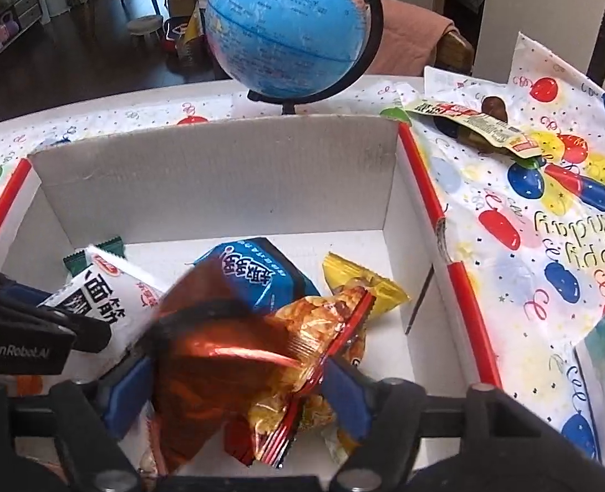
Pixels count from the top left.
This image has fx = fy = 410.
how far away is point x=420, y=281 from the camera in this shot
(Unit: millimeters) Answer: 247 mm
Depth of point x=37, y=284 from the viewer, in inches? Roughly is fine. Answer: 10 in
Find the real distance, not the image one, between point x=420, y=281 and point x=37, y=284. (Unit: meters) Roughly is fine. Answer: 0.27 m
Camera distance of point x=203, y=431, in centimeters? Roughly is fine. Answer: 13 cm
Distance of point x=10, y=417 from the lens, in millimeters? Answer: 63 mm
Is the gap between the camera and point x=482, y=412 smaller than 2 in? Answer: no
